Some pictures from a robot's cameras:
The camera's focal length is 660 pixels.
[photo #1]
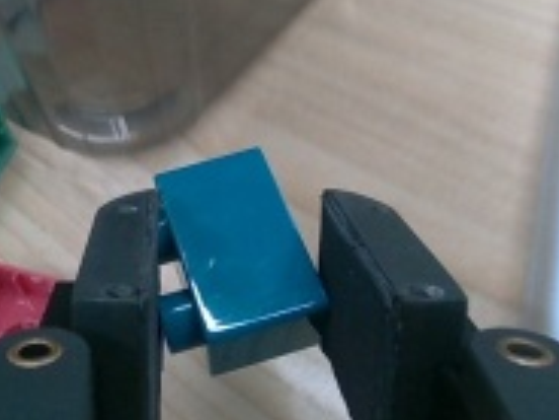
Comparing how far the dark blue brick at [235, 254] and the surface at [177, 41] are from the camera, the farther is the surface at [177, 41].
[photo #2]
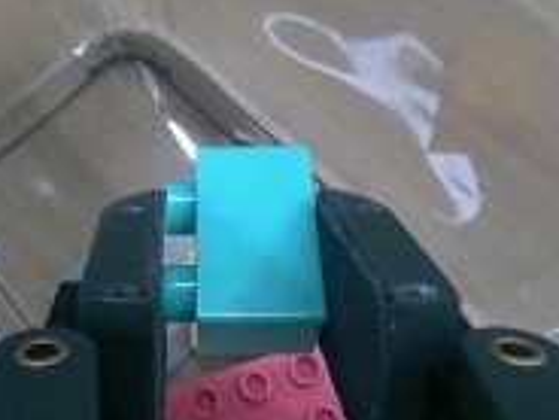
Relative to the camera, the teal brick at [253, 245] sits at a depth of 4 inches.
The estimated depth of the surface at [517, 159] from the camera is 10 inches.
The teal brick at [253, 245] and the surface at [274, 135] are 6 inches apart.
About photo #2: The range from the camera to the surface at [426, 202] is 10 inches.
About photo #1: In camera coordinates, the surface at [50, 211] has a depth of 6 inches.
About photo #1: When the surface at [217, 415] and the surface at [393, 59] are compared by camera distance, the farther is the surface at [393, 59].
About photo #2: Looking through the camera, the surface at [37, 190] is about 9 inches away.
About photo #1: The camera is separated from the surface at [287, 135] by 7 inches.
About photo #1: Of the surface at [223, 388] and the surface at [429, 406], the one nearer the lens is the surface at [429, 406].
